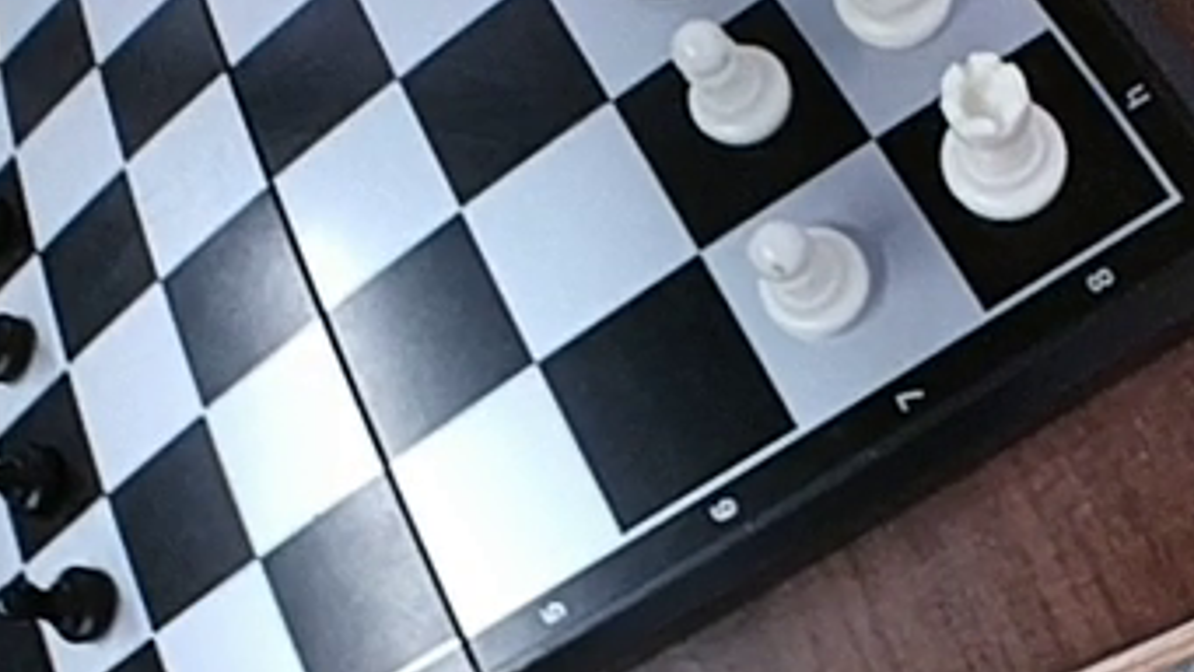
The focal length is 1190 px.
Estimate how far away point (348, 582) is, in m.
0.198
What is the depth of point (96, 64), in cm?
23.9
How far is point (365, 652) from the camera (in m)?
0.195
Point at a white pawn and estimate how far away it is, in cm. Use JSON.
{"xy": [740, 89], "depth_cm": 16.9}
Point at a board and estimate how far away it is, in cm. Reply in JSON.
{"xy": [421, 400], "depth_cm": 19.5}
